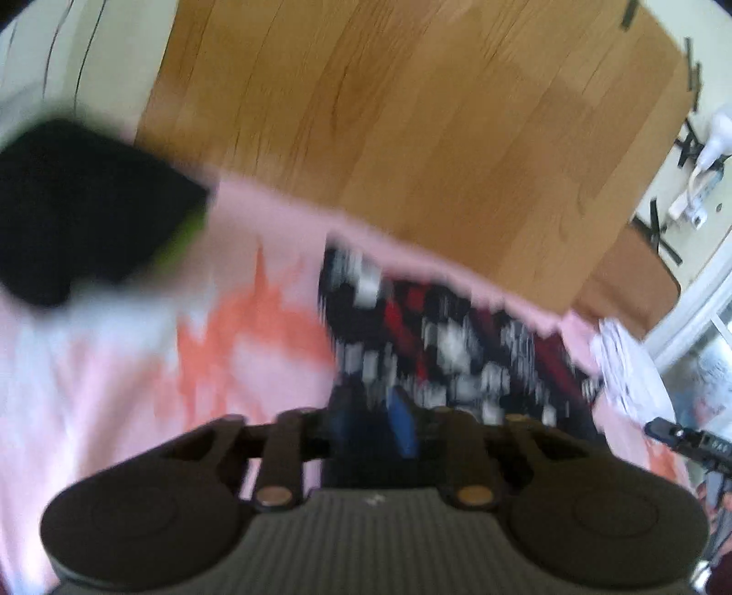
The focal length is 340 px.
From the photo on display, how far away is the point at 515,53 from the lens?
1.009ft

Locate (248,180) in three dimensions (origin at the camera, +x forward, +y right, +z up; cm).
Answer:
(41.4, -16.6, 18.0)

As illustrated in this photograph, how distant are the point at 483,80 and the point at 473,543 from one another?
456mm

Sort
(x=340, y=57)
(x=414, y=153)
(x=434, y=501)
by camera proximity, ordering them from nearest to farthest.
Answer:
(x=434, y=501), (x=340, y=57), (x=414, y=153)

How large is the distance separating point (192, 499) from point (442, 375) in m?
0.23

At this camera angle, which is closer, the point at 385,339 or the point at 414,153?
the point at 385,339

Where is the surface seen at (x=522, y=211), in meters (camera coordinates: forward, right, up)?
(0.454, 0.221, 0.152)

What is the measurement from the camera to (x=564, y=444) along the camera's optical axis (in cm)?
7.4

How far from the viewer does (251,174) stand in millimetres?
411

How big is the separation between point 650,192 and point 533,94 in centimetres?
29.5

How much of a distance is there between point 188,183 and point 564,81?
46.1cm

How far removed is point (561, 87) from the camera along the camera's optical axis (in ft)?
1.09

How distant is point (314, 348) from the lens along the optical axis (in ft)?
0.82

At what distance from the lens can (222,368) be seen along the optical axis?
0.653 ft

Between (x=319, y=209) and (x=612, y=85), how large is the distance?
0.47m

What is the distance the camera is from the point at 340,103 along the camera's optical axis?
36.0 centimetres

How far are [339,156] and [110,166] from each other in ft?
0.97

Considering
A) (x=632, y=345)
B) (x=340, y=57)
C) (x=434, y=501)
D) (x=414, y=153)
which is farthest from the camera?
(x=632, y=345)

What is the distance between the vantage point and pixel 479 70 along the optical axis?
0.33m

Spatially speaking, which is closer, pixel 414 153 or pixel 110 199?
pixel 110 199

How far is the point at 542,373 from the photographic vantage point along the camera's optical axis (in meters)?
0.33

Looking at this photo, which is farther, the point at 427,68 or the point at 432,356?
the point at 427,68

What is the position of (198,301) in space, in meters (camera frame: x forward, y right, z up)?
(0.224, -0.125, 0.010)
